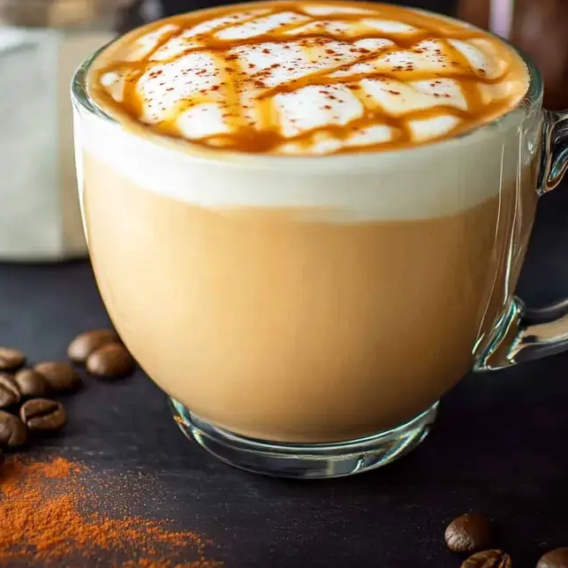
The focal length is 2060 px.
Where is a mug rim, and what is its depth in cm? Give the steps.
Position in the image: (277, 159)
Opposite edges: (74, 105), (541, 94)
Apparent size = sqrt((541 - 74)**2 + (105 - 94)**2) = 467 px
Real size ~ 9.4 cm
Distance from the camera = focal length * real size / apparent size = 2060 * 9.4 / 467 = 41.5 cm
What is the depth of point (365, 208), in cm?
40.5
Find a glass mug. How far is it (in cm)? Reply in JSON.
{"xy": [347, 270], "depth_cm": 41.2}
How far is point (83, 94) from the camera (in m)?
0.430
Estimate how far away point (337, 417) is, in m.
0.434
